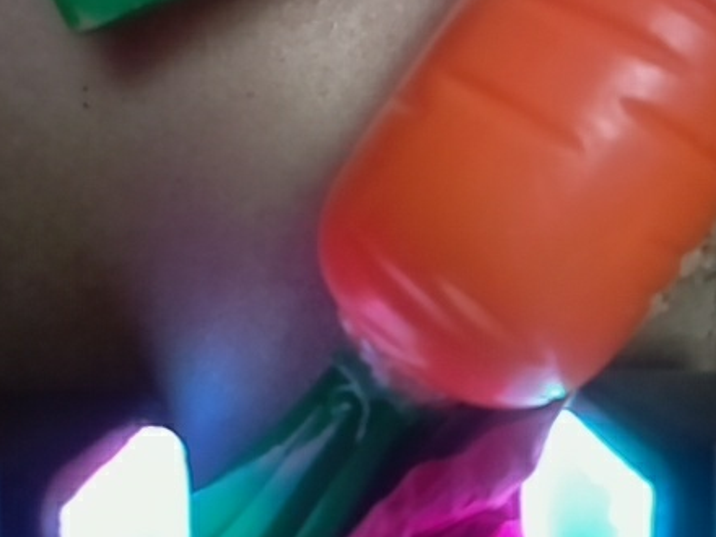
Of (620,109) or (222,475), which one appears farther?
(222,475)

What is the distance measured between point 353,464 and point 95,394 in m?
0.032

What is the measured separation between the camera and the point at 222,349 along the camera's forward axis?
0.200ft

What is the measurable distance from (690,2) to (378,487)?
6.1cm

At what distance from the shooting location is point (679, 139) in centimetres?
4.4

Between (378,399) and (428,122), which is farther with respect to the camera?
(378,399)

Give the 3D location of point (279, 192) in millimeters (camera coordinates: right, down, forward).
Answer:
(-8, -8, 57)

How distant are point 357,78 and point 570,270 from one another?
0.095ft

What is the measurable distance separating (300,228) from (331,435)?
26mm

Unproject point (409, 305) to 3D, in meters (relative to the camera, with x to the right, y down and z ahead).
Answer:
(0.004, 0.003, 0.048)

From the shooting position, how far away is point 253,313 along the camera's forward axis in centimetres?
6.1

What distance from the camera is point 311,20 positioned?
2.08 inches

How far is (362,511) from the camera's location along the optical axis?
6.9 cm

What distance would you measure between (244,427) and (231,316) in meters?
0.015

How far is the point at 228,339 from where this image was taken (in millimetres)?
61

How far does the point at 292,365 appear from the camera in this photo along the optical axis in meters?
0.064

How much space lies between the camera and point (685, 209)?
0.155 ft

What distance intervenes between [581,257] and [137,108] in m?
0.044

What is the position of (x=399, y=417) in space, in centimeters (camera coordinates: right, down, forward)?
(0.5, 1.9, 6.8)

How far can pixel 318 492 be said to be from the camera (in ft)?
0.223
